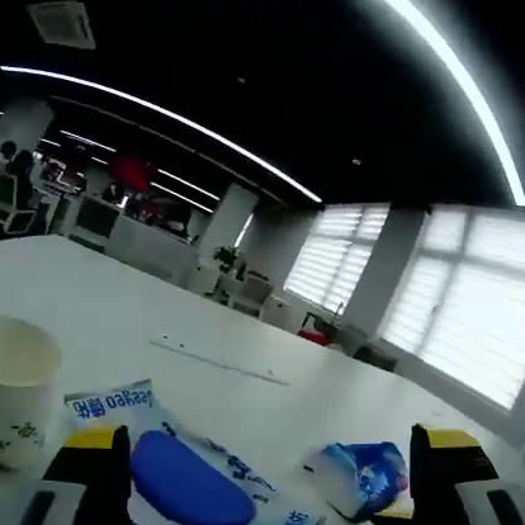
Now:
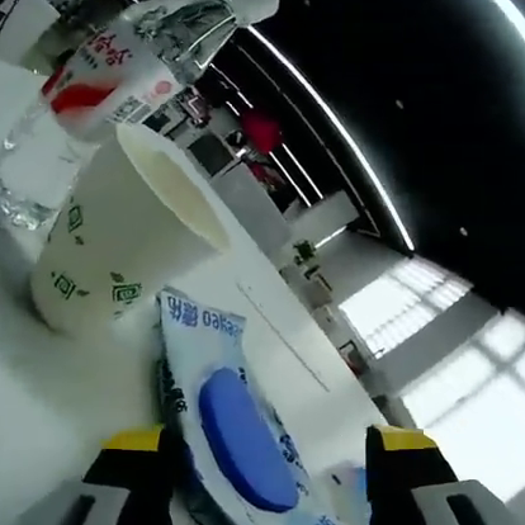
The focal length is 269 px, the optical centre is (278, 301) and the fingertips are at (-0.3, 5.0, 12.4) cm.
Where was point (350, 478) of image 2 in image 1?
[320, 462]
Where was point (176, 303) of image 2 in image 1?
[81, 405]
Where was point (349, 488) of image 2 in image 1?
[324, 470]
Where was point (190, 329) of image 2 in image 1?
[101, 417]
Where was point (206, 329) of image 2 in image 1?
[114, 410]
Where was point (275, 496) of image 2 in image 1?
[225, 517]
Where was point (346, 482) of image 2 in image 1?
[319, 466]
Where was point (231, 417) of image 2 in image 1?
[160, 470]
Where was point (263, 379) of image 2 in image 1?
[193, 418]
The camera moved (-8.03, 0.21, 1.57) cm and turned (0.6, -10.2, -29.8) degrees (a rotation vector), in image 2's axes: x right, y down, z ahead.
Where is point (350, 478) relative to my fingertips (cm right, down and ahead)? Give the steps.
In image 1: (320, 462)
Lens distortion: too large to triangulate
Depth by eye ≈ 23.0 cm
Right of the camera ≈ 7.6 cm
Down from the camera ≈ 18.6 cm
From the fingertips = (right, down, depth) − fingertips = (7.6, 18.6, 23.0) − (-0.3, 5.0, 12.4) = (7.9, 13.6, 10.6) cm
Is that point where the fingertips would close? no
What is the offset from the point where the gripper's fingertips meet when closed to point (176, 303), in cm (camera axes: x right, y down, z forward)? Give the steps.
In image 1: (81, 405)
Lens distortion: too large to triangulate
Depth by eye ≈ 17.3 cm
Right of the camera ≈ -6.8 cm
Down from the camera ≈ 0.1 cm
From the fingertips = (right, down, depth) − fingertips = (-6.8, 0.1, 17.3) − (-0.3, 5.0, 12.4) = (-6.5, -4.9, 4.9) cm
Is that point where the fingertips would close? no
